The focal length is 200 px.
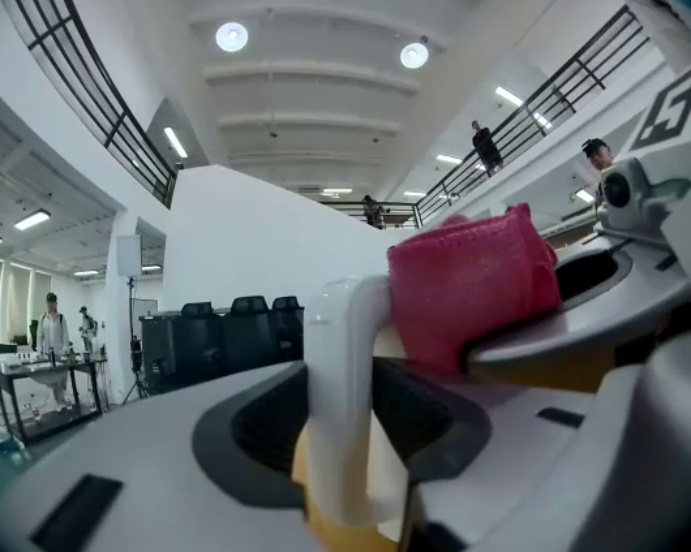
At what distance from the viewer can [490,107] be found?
3.89m

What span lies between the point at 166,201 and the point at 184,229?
0.83 metres

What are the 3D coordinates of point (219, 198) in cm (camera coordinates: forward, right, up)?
(285.8, -215.2, 130.9)

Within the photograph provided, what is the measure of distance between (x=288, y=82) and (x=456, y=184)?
578.3cm

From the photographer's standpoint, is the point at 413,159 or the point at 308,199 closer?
the point at 308,199

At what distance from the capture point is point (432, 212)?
633.7cm

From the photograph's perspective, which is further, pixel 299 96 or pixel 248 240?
pixel 299 96

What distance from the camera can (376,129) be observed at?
5596 millimetres

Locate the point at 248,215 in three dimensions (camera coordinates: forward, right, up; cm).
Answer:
(298.0, -162.1, 100.2)

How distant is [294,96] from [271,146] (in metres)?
1.96

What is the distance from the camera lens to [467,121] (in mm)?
4554

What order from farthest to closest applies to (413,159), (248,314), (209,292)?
(413,159) > (209,292) > (248,314)

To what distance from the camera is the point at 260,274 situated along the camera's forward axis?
9.606 ft

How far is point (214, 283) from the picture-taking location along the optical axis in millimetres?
2693

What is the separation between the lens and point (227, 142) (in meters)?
4.93

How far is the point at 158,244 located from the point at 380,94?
682.9 centimetres

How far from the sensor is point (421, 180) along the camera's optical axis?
7.75 metres

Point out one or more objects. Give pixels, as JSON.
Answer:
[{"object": "cloth", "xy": [464, 279]}, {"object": "handle", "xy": [343, 374]}]
